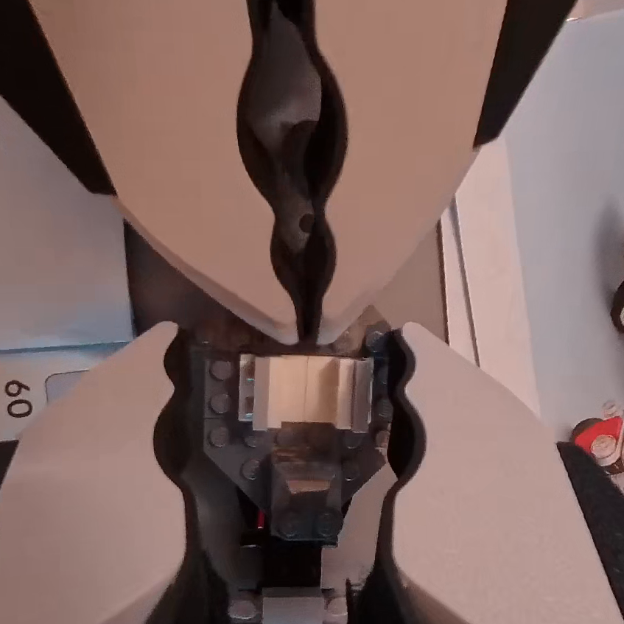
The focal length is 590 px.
With the spot at pixel x=25, y=493 as zero, what's the depth of the spot at pixel x=615, y=118? A rough figure will do. About 8cm.
Let me know the depth of the spot at pixel x=483, y=339. A rough figure will do. About 17cm.
What is the direct line distance between the spot at pixel x=615, y=118 and the spot at pixel x=25, y=493? A rough figure will do. About 16cm.
If you stretched a string from the spot at pixel x=322, y=27 straight to the spot at pixel x=483, y=339, how long would it be? A rough figure will do. About 11cm.
Out of the spot at pixel x=426, y=619 and the spot at pixel x=121, y=439, which is closer in? The spot at pixel x=426, y=619.
What is the distance between the camera and the spot at pixel x=322, y=27? A rough figure will do. About 8cm.
What depth would a depth sensor at the camera report for the spot at pixel x=15, y=395? A rough figure will do. About 15cm.
Any idea how far the spot at pixel x=121, y=439 is from the spot at pixel x=15, y=395? A rough figure will do. About 8cm.
